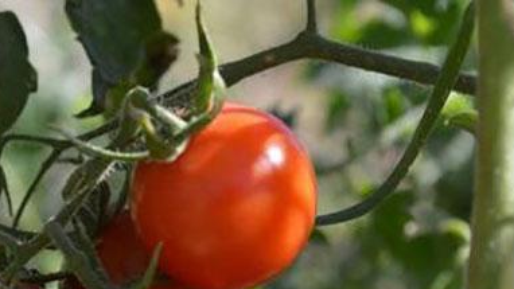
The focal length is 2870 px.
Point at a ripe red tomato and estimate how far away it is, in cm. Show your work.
Pixel: (228, 203)
Edges: (160, 261), (299, 143)
Size in the image = √((299 - 160)² + (261 - 143)²) = 182 px
Physical size ≈ 3.8 cm
Depth = focal length × physical size / size in the image = 2870 × 3.8 / 182 = 59.9 cm
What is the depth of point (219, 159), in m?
0.59
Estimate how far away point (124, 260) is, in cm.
62.5
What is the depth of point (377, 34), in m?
1.00
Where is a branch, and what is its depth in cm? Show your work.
Pixel: (342, 58)
Edges: (191, 82), (474, 77)
Size in the image = √((474 - 191)² + (82 - 77)²) = 283 px
Physical size ≈ 6.5 cm
Depth = focal length × physical size / size in the image = 2870 × 6.5 / 283 = 65.9 cm
